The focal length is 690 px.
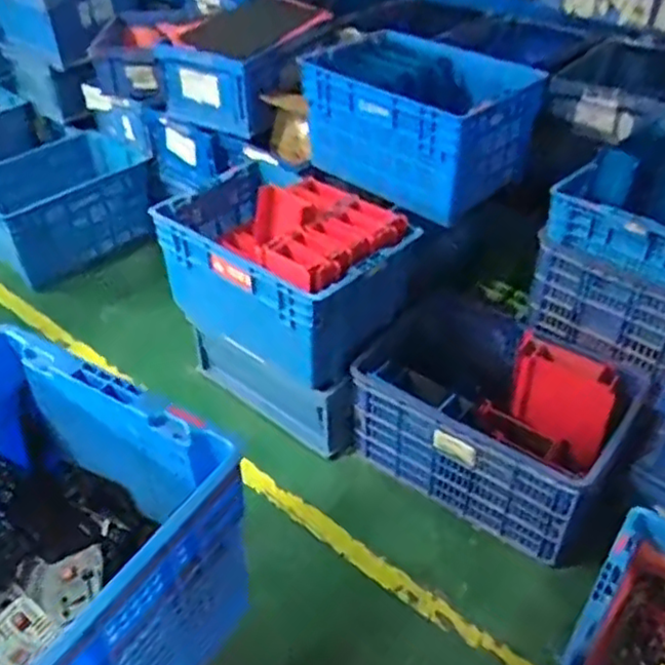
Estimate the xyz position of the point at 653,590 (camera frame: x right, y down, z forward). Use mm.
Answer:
(612, 493, 1325)

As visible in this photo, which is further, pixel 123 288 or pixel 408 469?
pixel 123 288

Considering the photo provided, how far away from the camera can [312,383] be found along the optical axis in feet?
5.484

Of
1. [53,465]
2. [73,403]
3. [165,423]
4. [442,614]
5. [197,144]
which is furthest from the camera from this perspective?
[197,144]

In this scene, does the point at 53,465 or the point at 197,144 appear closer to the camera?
the point at 53,465

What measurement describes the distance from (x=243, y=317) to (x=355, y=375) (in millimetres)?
313

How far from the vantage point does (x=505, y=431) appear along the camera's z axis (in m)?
1.671

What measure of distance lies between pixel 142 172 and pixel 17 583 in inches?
70.05

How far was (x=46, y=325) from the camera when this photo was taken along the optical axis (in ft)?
7.218

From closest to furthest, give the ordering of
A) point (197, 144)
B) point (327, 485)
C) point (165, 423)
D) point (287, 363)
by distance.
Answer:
point (165, 423) → point (287, 363) → point (327, 485) → point (197, 144)

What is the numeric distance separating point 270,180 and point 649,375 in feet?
3.361

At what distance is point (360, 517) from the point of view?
1.917 meters

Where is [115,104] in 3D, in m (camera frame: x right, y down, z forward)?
(-0.747, -0.786, 2.387)

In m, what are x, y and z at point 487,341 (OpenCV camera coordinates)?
(0.430, 0.024, 1.920)

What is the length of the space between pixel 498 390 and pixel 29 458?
1.333 metres

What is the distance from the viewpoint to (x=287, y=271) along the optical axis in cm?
150.0

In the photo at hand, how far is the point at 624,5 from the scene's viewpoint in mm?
1514

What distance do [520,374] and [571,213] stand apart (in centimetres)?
41.6

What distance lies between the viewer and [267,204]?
1.717 metres

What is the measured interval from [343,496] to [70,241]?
1.274 m

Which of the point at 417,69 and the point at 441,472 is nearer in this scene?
the point at 441,472

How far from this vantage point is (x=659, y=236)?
1.420 m

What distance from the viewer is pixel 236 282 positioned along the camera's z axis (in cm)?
163.0
